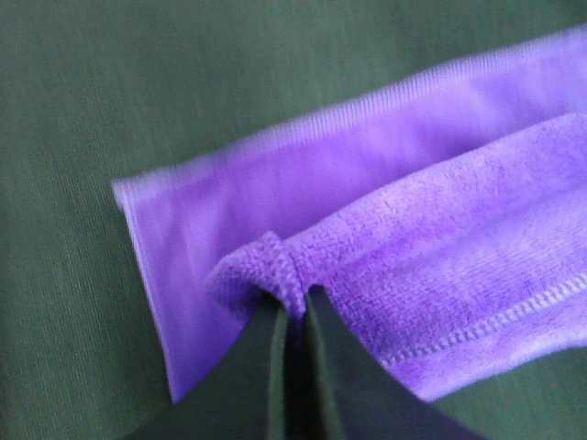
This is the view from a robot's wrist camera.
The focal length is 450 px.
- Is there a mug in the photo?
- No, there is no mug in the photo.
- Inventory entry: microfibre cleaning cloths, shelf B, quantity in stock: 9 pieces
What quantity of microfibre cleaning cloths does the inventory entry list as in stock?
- The entry lists 9 pieces in stock.
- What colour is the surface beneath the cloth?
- Dark green
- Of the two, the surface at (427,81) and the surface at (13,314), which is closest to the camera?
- Closer: the surface at (13,314)
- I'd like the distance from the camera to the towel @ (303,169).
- Roughly 9 inches.
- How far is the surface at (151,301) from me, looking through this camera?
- It's about 8 inches away.
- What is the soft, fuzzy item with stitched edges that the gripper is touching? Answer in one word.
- Cloth
